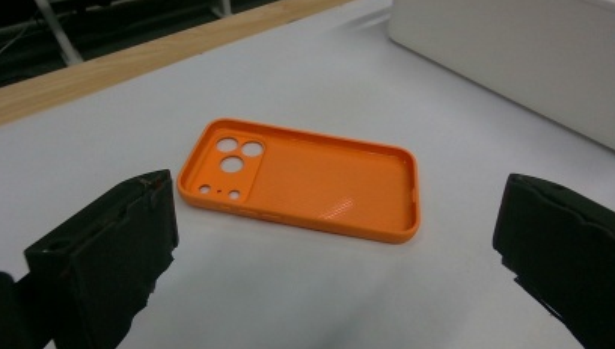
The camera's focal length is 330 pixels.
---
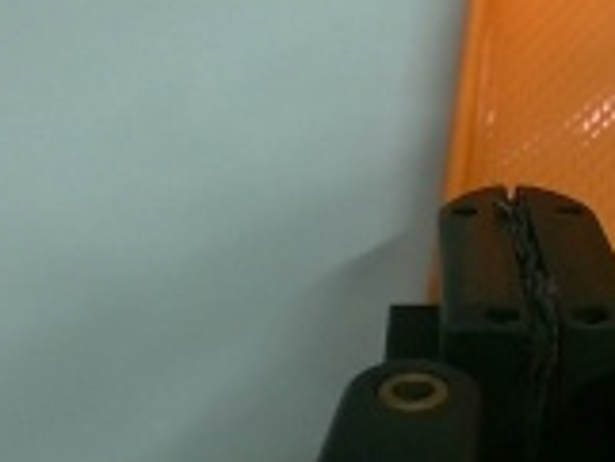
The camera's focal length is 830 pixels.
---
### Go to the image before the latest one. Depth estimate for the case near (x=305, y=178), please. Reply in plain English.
Depth: 225mm.

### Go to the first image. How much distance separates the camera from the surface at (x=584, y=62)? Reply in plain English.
Somewhere near 237mm.

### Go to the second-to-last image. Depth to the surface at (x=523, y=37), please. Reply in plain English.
257mm.

